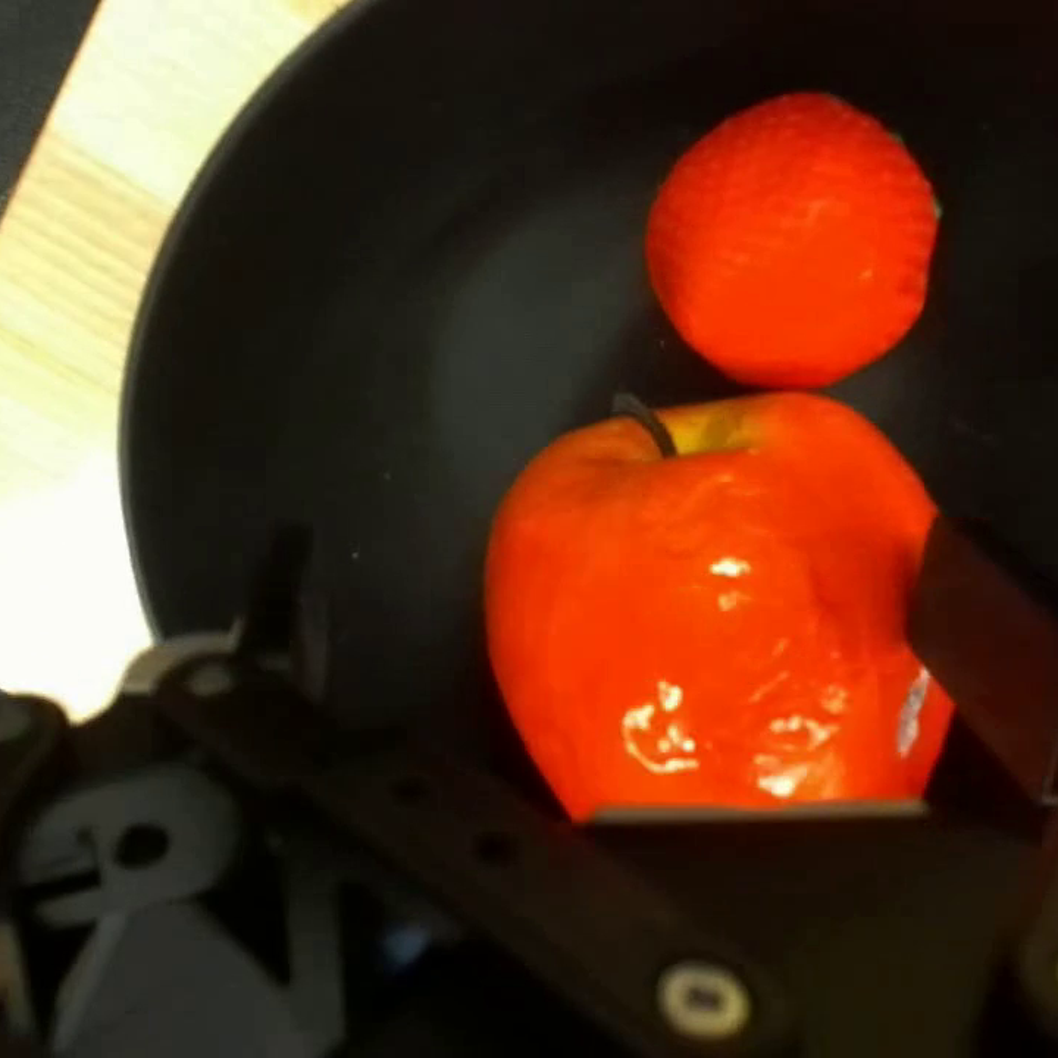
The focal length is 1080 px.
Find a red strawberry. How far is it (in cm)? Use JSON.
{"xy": [789, 237], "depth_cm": 16.0}
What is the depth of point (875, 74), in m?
0.158
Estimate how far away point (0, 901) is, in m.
0.086
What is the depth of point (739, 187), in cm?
16.2
